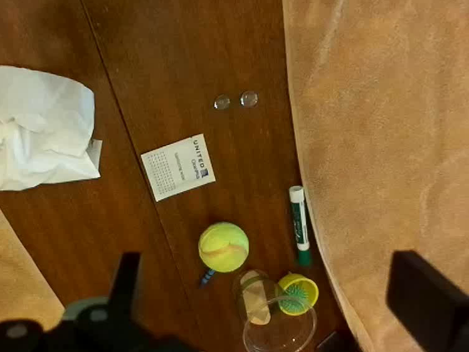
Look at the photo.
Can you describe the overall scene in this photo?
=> A brown wooden surface holds a tennis ball, a green and white marker, a small white United packet, two clear glass-like beads and a clear cup near a yellow container. A crumpled white tissue or cloth lies on the left, and a large tan cloth covers the right side. Dark gripper parts show at the bottom left and right edges.
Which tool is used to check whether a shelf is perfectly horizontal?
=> A spirit level
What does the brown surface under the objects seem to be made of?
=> It seems to be made of wood.
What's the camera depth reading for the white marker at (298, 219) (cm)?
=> about 61.6 cm
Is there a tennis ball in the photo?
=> Yes, there is a tennis ball.
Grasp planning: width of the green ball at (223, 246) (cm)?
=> about 6.3 cm
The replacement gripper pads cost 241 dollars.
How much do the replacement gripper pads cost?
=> 241 dollars
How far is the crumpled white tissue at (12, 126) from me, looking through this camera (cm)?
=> about 48.6 cm
